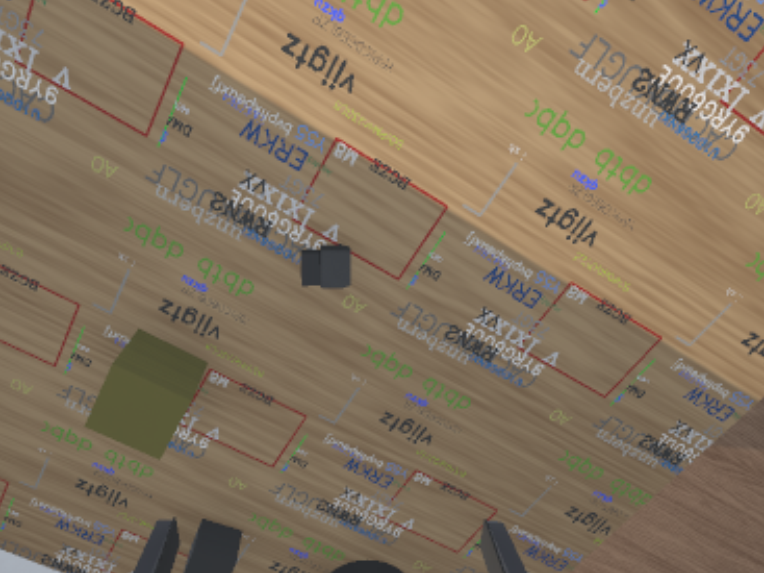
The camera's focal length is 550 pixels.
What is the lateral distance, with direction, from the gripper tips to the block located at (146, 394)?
4.8 inches to the left
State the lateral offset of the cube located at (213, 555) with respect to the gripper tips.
3.7 inches to the left
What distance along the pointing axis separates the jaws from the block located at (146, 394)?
8.2 inches
